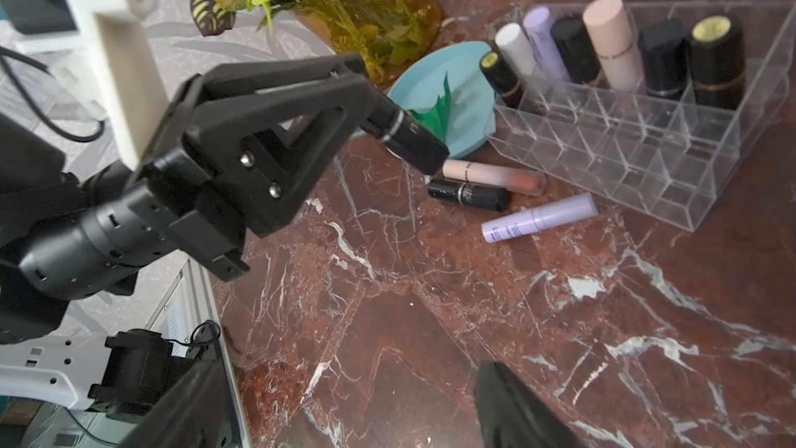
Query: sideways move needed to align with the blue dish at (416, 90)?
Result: right by 86 millimetres
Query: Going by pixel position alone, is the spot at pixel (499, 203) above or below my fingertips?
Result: above
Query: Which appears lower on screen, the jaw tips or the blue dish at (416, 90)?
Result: the jaw tips
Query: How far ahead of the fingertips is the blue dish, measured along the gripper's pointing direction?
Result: ~390 millimetres
